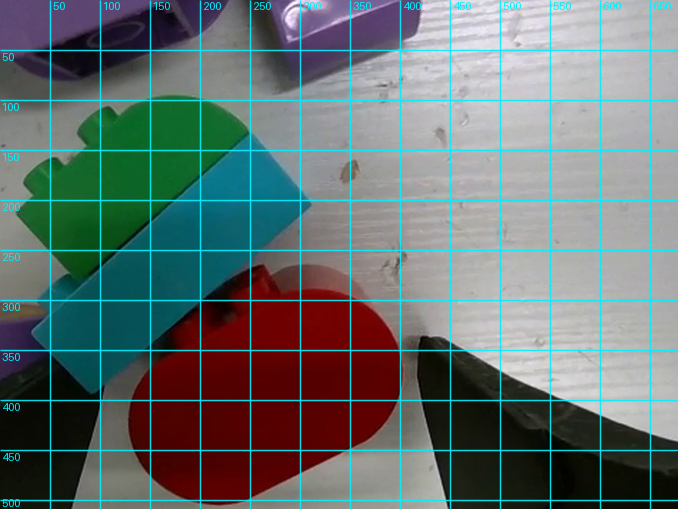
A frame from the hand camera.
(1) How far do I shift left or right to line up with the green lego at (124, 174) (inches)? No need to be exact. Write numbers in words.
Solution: Left: one inch
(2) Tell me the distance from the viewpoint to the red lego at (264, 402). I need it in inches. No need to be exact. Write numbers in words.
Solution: Five inches
